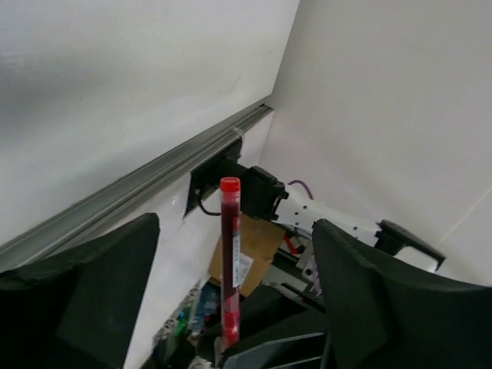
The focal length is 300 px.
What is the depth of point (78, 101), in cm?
25.6
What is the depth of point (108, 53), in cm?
26.1
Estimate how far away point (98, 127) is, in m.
0.29
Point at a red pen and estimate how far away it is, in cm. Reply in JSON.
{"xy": [229, 254], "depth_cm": 19.3}
